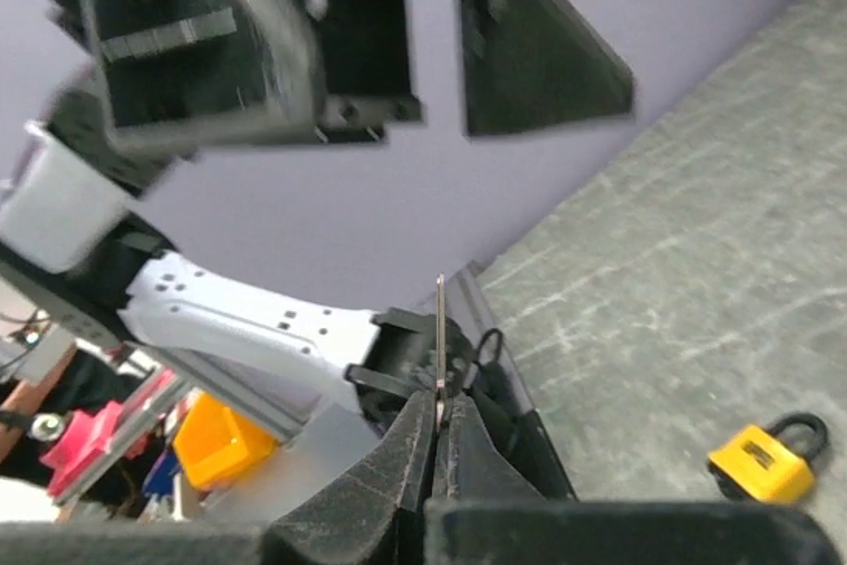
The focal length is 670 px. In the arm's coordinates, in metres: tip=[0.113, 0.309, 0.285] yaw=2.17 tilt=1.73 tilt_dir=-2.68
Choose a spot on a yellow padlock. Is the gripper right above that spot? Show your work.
Yellow padlock: at (762, 474)
Where the gripper would land: below the image
Offset right in the image ~ 0.010 m
Offset up in the image ~ 0.131 m
Image right, in the arm's axes = (cos(yaw), sin(yaw)) = (cos(2.17), sin(2.17)) = (-0.564, 0.826)
Image up, in the arm's axes = (-sin(yaw), cos(yaw)) = (-0.826, -0.564)
Move = offset right * image right + offset up * image up = 0.010 * (-0.564, 0.826) + 0.131 * (-0.826, -0.564) = (-0.114, -0.066) m
New position = tip + move = (0.113, 0.309) + (-0.114, -0.066) = (-0.001, 0.243) m
Distance to move = sqrt((-0.114)**2 + (-0.066)**2) = 0.132 m
Lined up (within 0.02 m)? 0.132 >= 0.02, so no
